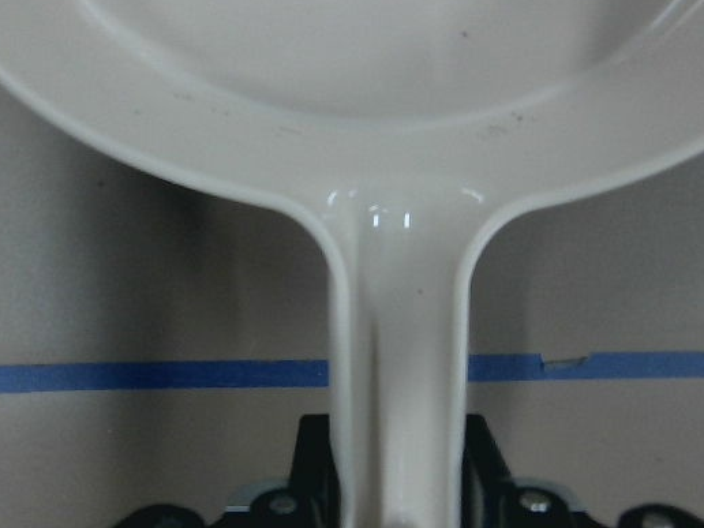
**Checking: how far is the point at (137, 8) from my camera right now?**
17.2 centimetres

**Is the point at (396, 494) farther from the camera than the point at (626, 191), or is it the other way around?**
the point at (626, 191)

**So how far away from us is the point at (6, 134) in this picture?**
19.0 centimetres

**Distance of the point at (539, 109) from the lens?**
17.5 centimetres

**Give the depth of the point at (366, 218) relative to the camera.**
14.8 centimetres

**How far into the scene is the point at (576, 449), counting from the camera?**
22.6 centimetres

